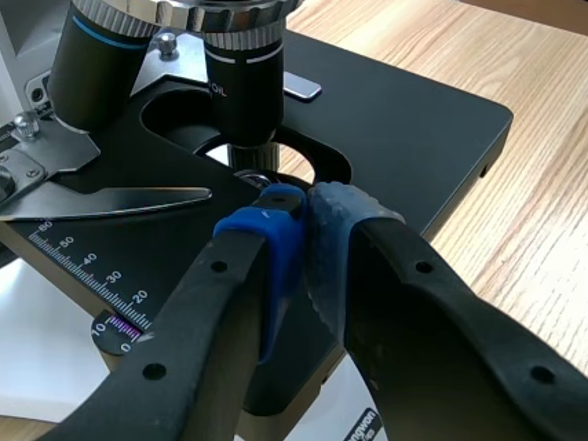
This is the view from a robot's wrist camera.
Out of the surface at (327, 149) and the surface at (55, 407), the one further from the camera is the surface at (55, 407).
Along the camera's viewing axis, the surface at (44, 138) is 17 cm out.
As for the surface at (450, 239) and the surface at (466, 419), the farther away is the surface at (450, 239).
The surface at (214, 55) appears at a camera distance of 15 cm.
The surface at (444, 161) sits 17 cm from the camera.
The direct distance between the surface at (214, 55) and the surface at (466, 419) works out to 11 cm.
